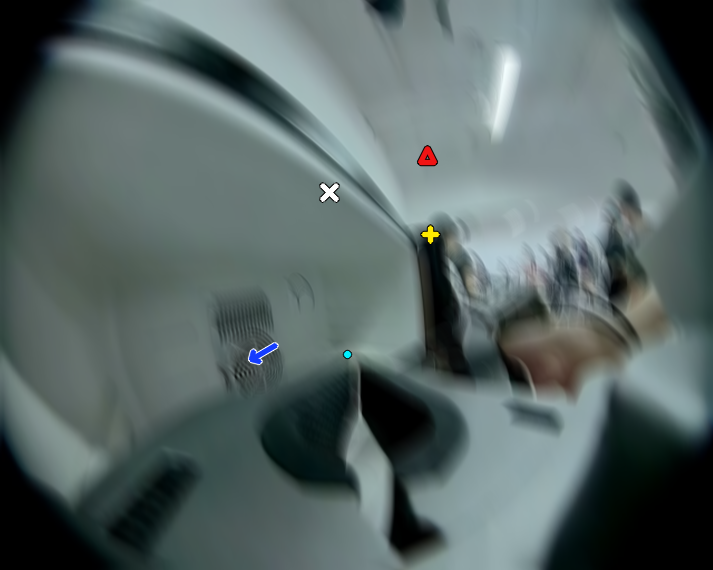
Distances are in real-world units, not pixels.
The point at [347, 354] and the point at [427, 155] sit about 333.3 cm from each other.
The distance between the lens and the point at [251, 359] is 20.6 cm.
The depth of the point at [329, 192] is 7.4 cm.
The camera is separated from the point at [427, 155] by 234.9 cm.
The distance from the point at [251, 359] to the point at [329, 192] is 24.2 cm.
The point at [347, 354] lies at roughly 33.8 cm from the camera.
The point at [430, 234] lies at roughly 28.2 cm from the camera.
